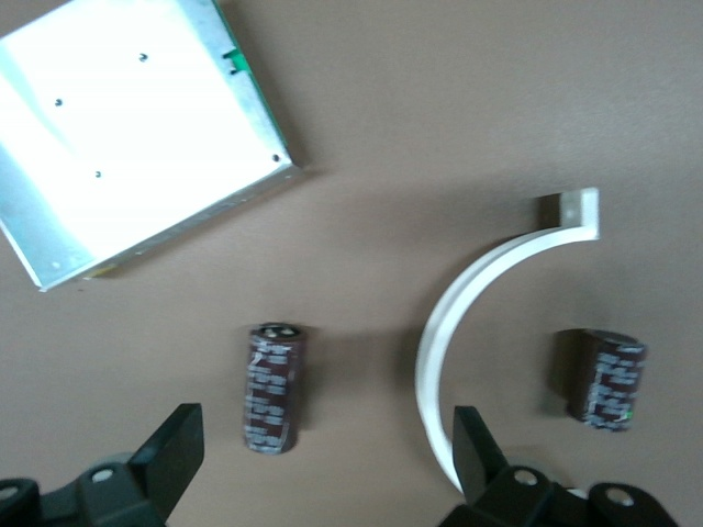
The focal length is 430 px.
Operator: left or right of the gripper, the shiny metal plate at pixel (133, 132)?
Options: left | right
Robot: left
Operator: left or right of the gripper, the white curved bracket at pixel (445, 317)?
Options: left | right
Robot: right
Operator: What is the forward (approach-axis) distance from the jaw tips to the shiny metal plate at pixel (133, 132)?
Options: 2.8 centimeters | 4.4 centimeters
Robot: 2.8 centimeters
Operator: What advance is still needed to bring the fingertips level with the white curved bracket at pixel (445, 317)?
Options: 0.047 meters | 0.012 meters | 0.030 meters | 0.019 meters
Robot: 0.047 meters
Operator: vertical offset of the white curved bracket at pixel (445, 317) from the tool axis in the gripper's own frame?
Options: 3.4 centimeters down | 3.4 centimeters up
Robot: 3.4 centimeters up
